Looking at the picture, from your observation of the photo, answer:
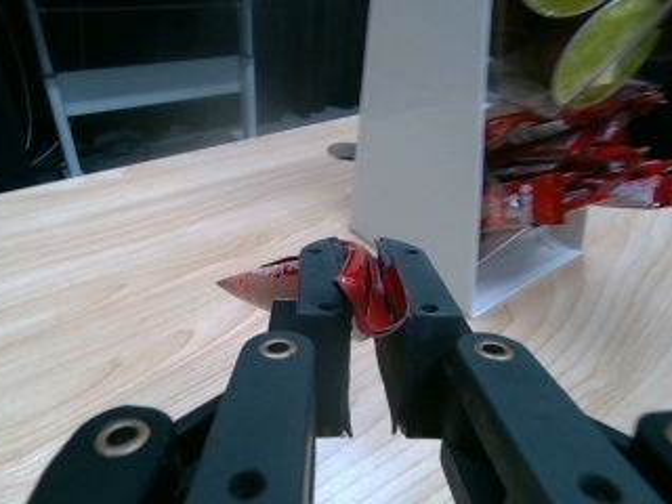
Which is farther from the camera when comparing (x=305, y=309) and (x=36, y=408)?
(x=36, y=408)

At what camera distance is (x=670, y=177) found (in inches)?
10.15

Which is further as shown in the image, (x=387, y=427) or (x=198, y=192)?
(x=198, y=192)

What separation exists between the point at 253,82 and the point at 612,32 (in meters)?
1.83

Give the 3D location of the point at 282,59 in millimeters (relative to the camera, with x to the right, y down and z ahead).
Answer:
(-240, -853, 2009)

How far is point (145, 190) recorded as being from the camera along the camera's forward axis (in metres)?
0.40

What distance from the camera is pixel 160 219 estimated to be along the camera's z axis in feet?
1.18

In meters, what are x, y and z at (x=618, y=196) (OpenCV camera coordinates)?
(0.154, -0.030, 0.256)

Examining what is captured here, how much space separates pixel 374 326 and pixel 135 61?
6.682ft

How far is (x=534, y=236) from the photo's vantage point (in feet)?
1.23

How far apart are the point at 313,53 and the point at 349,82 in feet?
0.82

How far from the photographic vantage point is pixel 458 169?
0.866 feet

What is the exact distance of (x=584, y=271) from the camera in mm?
349

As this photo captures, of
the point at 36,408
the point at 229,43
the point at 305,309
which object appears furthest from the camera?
the point at 229,43

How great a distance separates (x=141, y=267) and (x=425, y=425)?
0.27m

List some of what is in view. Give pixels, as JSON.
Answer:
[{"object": "packet", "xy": [362, 288]}]

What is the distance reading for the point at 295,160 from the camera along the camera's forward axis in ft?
1.54

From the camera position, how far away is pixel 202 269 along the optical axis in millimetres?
315
